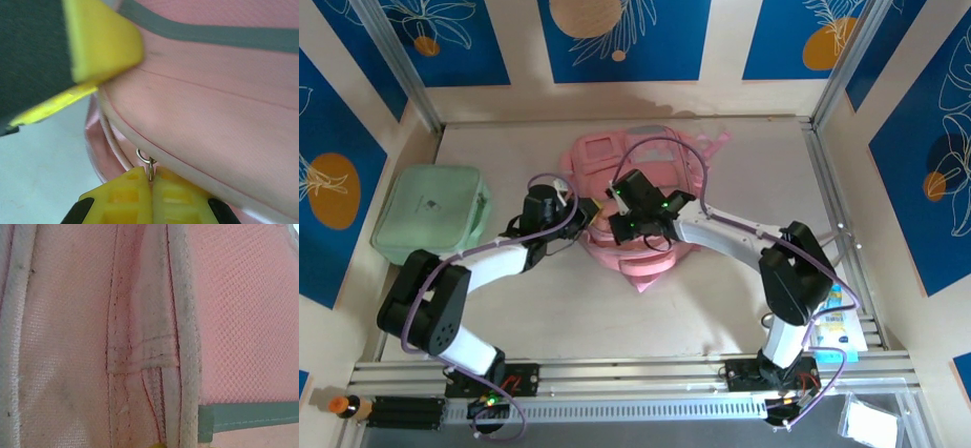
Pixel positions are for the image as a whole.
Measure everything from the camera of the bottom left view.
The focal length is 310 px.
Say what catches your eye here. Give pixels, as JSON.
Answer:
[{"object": "grey strip", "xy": [265, 414]}]

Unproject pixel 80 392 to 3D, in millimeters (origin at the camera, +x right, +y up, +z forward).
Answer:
(-21, -17, 99)

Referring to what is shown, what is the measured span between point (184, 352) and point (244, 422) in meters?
0.047

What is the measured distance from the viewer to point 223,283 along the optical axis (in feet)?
0.351

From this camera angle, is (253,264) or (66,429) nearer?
(66,429)

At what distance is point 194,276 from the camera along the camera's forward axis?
0.293 ft

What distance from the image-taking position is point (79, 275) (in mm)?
99

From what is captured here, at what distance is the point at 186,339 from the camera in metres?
0.081

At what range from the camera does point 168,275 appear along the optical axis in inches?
3.39

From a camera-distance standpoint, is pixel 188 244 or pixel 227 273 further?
pixel 227 273

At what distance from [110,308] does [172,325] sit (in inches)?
1.20

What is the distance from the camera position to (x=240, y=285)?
117 millimetres

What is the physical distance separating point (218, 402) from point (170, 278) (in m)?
0.042

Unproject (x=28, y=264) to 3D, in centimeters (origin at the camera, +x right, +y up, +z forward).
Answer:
(-3.0, 1.8, 8.3)

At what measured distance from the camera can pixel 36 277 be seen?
87mm

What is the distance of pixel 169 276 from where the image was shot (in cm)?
8.6

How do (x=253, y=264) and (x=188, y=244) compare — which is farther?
(x=253, y=264)
